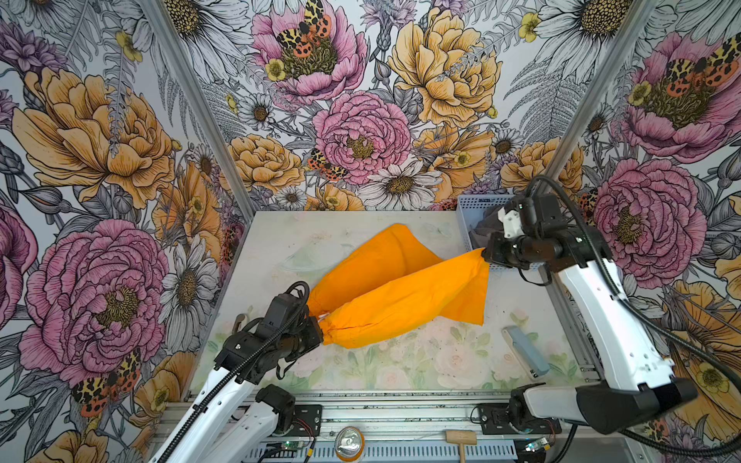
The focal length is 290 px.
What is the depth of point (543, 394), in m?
0.60
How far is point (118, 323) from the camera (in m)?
0.64
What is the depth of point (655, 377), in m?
0.39
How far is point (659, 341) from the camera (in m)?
0.71
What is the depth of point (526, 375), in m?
0.83
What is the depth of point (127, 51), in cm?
66.0
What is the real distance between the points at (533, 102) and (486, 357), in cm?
80.2
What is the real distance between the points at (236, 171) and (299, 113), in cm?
35.5
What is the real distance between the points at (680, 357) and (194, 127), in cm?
141.0
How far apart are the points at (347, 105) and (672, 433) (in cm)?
120.0
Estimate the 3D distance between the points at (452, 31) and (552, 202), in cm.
56.9
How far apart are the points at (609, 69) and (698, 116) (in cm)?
29.8
